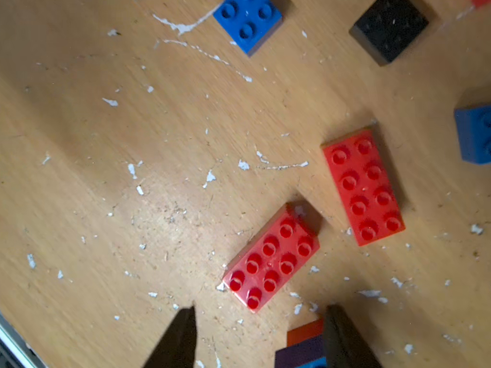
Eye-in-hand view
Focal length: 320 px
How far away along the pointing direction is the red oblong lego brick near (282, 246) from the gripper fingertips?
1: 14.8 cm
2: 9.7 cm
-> 2
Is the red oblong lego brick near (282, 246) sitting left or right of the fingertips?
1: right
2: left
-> 1
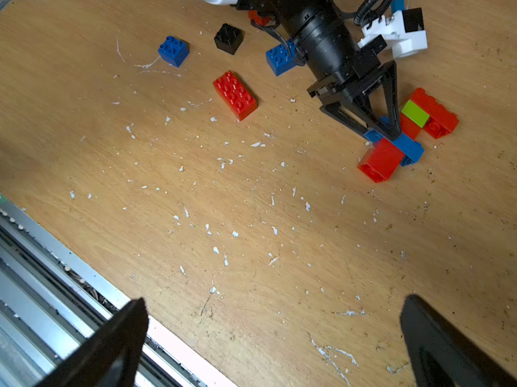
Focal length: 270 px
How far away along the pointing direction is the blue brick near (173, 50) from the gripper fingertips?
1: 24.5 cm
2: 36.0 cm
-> 2
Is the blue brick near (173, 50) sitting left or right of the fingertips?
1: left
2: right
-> 1
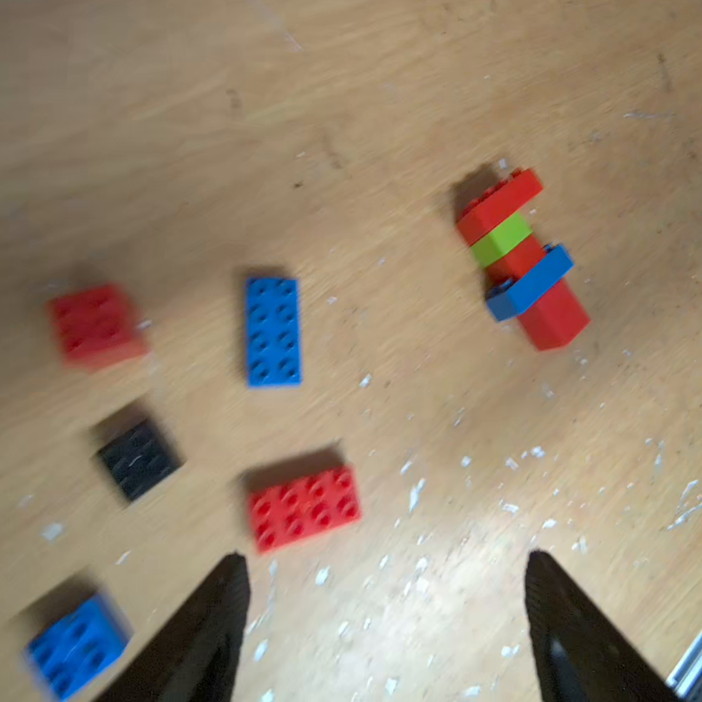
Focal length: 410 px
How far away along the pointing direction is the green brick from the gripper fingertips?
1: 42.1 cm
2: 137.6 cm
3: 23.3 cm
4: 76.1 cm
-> 3
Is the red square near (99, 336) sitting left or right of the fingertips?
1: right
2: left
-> 2
